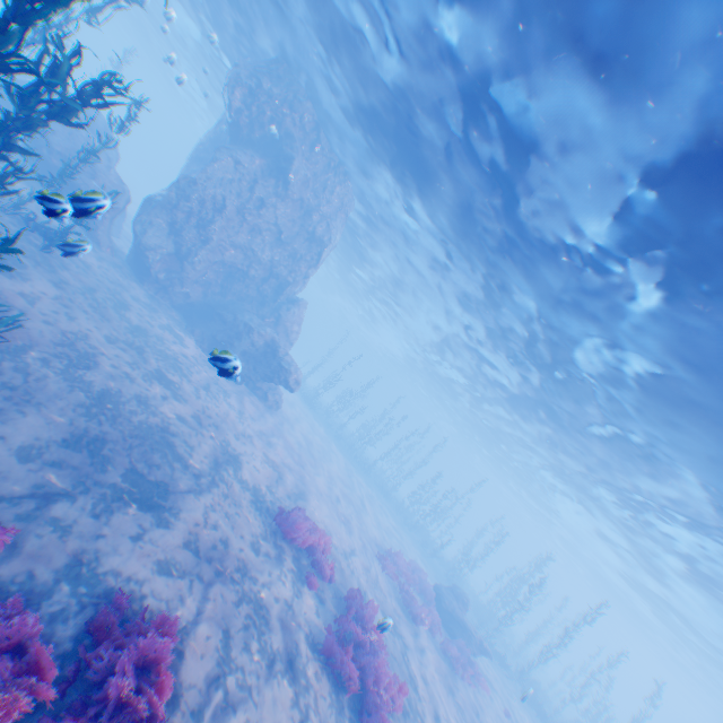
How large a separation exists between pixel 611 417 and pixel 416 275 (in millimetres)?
13787

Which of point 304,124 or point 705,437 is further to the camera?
point 304,124

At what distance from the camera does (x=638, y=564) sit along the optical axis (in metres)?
28.8

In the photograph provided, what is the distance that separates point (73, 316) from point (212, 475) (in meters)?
5.96

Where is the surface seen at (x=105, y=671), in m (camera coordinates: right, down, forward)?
(-3.19, 3.87, 4.51)

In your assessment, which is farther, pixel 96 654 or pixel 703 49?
pixel 703 49

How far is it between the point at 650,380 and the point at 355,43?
1601 centimetres

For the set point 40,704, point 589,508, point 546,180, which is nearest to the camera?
point 40,704

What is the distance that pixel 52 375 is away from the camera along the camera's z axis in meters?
8.19

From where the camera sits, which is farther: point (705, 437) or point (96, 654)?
point (705, 437)

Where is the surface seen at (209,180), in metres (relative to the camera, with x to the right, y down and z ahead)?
(-7.34, -8.76, 17.47)

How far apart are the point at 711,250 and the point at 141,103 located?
634 inches

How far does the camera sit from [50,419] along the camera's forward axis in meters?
7.36

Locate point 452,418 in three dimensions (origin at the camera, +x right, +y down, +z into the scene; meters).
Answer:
(13.34, 8.37, 53.03)

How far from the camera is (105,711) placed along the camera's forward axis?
4199 mm

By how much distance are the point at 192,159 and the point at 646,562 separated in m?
42.8

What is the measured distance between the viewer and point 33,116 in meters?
6.41

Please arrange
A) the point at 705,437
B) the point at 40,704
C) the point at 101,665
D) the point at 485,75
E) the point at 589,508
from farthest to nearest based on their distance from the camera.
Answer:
1. the point at 589,508
2. the point at 705,437
3. the point at 485,75
4. the point at 101,665
5. the point at 40,704

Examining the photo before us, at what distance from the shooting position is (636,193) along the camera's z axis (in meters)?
8.62

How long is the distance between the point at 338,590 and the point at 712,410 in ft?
43.2

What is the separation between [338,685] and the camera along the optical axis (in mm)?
8117

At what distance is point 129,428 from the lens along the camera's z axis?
8859mm

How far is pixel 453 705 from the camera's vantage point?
1275 centimetres
